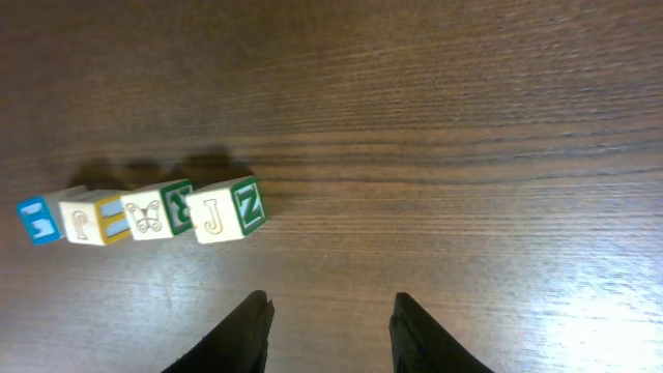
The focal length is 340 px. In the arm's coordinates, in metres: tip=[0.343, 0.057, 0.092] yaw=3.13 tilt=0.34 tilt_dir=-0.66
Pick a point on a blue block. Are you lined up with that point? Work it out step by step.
Blue block: at (35, 216)
Going straight down, the gripper lands at: (378, 210)
Gap right in the image ≈ -0.225 m
Gap up in the image ≈ -0.015 m
Image right, in the arm's axes = (cos(yaw), sin(yaw)) = (cos(3.13), sin(3.13)) = (-1.000, 0.012)
Image up, in the arm's axes = (-sin(yaw), cos(yaw)) = (-0.012, -1.000)
Move = gap right × image right + gap up × image up = -0.225 × (-1.000, 0.012) + (-0.015) × (-0.012, -1.000) = (0.225, 0.012) m
Goal = tip + move = (0.343, 0.057) + (0.225, 0.012) = (0.568, 0.069) m
Length of the move = √(0.225² + 0.012²) = 0.225 m
Lined up (within 0.02 m)? 0.225 ≥ 0.02, so no
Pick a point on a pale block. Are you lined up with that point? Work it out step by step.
Pale block: at (226, 206)
Going straight down, the gripper lands at: (378, 210)
Gap right in the image ≈ -0.076 m
Gap up in the image ≈ 0.005 m
Image right, in the arm's axes = (cos(yaw), sin(yaw)) = (cos(3.13), sin(3.13)) = (-1.000, 0.012)
Image up, in the arm's axes = (-sin(yaw), cos(yaw)) = (-0.012, -1.000)
Move = gap right × image right + gap up × image up = -0.076 × (-1.000, 0.012) + 0.005 × (-0.012, -1.000) = (0.076, -0.006) m
Goal = tip + move = (0.343, 0.057) + (0.076, -0.006) = (0.419, 0.051) m
Length of the move = √(0.076² + (-0.006)²) = 0.076 m
Lined up (within 0.02 m)? 0.076 ≥ 0.02, so no
